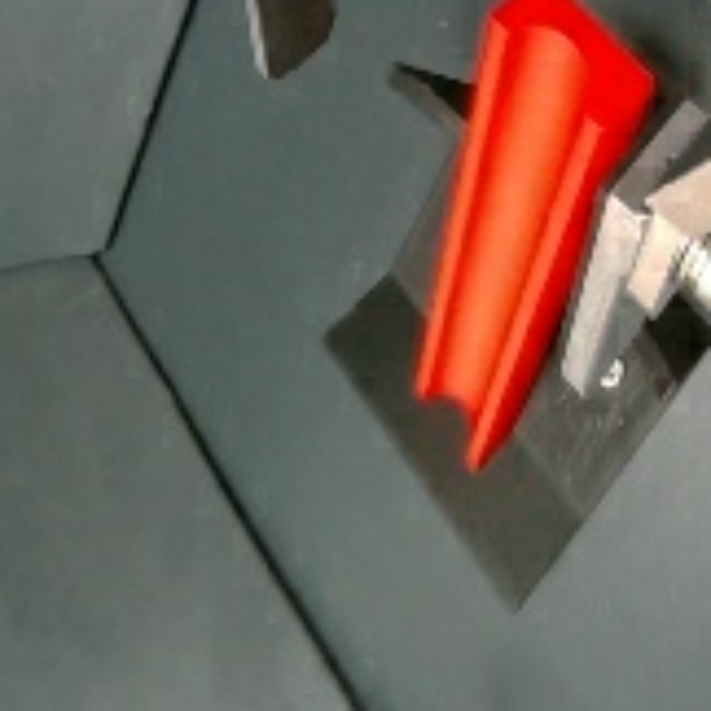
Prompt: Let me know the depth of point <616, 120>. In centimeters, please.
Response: Roughly 15.7 centimeters from the viewpoint.

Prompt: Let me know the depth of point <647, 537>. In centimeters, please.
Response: Roughly 26.9 centimeters from the viewpoint.

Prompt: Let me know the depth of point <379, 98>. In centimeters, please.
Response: Roughly 32.0 centimeters from the viewpoint.

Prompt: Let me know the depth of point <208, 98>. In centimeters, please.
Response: Roughly 38.7 centimeters from the viewpoint.

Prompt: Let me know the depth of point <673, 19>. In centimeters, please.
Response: Roughly 24.1 centimeters from the viewpoint.

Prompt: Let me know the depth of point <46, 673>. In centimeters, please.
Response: Roughly 38.0 centimeters from the viewpoint.

